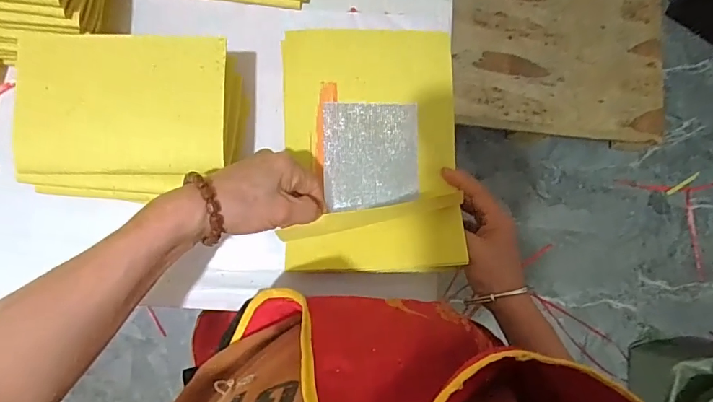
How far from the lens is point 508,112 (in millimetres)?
1304

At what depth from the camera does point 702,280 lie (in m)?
1.430

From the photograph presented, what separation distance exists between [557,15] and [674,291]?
0.928 metres

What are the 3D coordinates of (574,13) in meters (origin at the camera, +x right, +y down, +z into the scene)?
(0.641, -0.551, 1.331)

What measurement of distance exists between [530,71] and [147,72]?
1186 millimetres

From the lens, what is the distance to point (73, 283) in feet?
0.871

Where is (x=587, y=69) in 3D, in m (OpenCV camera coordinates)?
(0.688, -0.390, 1.346)

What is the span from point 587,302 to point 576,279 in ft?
0.240

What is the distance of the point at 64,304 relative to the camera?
0.258 meters

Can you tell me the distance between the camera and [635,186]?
1423mm

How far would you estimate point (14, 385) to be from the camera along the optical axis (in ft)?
0.789

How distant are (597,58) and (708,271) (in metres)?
0.768

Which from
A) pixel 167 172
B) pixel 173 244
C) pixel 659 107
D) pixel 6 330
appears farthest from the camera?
pixel 659 107

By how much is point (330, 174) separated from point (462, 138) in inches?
40.65

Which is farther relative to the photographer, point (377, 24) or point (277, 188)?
point (377, 24)

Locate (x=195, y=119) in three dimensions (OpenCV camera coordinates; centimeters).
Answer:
(-12.7, -6.5, 35.9)

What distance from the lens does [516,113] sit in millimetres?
1303

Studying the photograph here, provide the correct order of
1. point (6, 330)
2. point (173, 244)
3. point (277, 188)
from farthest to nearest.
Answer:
point (277, 188)
point (173, 244)
point (6, 330)

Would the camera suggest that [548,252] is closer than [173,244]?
No

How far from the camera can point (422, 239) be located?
15.70 inches

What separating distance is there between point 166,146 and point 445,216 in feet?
0.785

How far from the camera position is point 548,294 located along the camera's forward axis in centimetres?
138.8

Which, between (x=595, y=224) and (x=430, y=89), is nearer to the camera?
(x=430, y=89)
